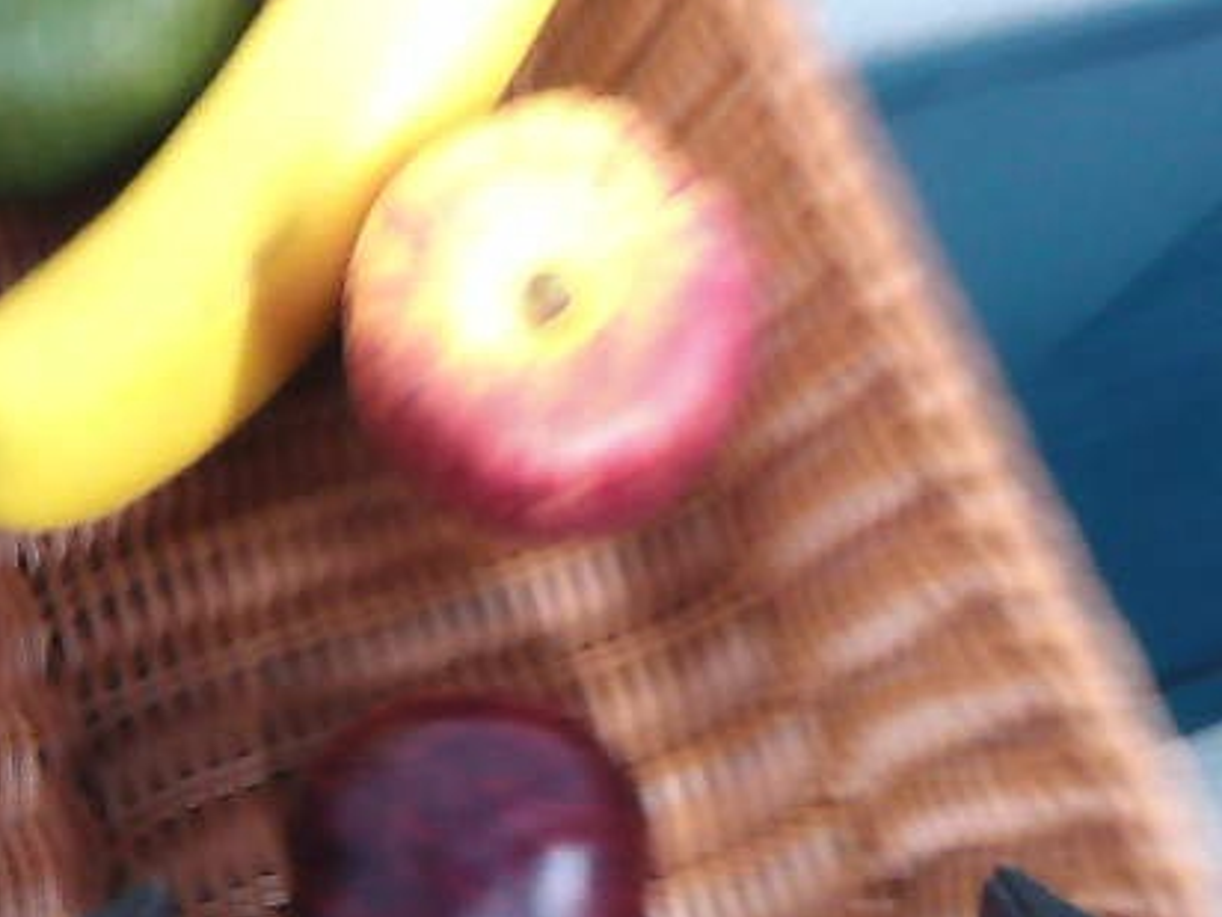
Need the farther of the red fruit near column 550, row 271 and the basket near column 861, row 681 from the camera. The basket sits farther back.
What gripper opening do I need for the red fruit near column 550, row 271? 66 mm
Estimate how far the dark maroon plum near column 464, row 829 lies from the red fruit near column 550, row 271 in the physical scene. It comes to 89 mm.
